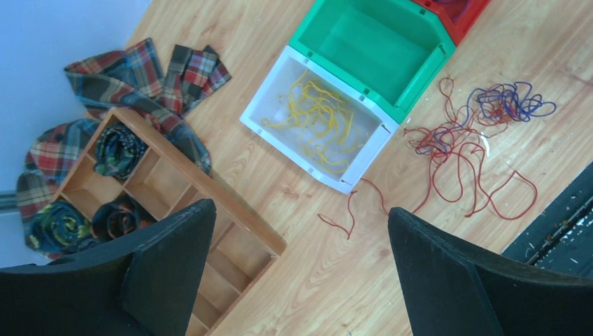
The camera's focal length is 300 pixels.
The plaid cloth at x=120, y=148 gets reached by a sideways scan starting at the image centre if the scan goes which way, left or right?
left

For a person standing where the camera is and facing the same way, which hand, left or right, is farther from the plaid cloth at x=120, y=148?
right

